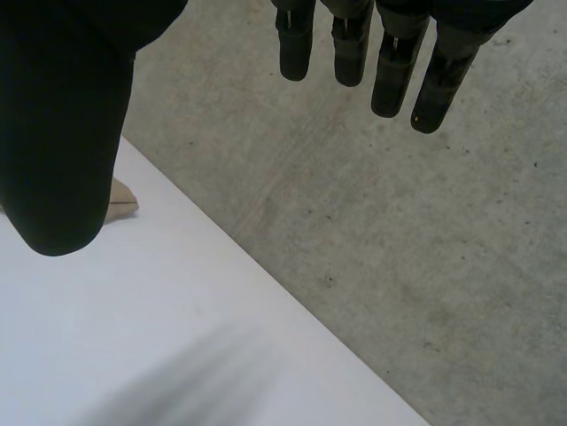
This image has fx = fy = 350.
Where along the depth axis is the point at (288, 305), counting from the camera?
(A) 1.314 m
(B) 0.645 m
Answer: B
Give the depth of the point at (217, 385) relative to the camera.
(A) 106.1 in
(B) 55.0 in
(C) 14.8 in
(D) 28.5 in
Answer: C
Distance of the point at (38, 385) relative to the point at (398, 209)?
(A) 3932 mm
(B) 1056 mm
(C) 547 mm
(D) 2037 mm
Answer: C
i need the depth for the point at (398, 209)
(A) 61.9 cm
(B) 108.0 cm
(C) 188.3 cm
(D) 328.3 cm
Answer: A
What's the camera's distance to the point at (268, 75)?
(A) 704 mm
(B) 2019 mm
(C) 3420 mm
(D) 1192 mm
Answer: A
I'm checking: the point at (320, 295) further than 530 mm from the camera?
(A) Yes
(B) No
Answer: A
